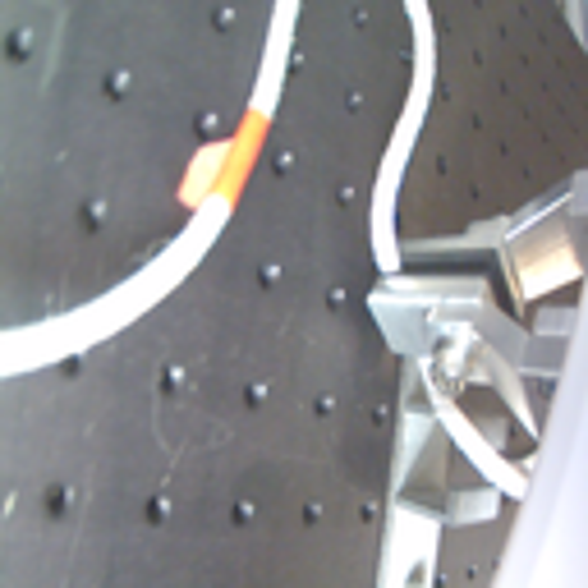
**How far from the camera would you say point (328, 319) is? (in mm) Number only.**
144

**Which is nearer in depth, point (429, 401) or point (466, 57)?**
point (429, 401)

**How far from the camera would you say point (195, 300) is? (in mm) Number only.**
119

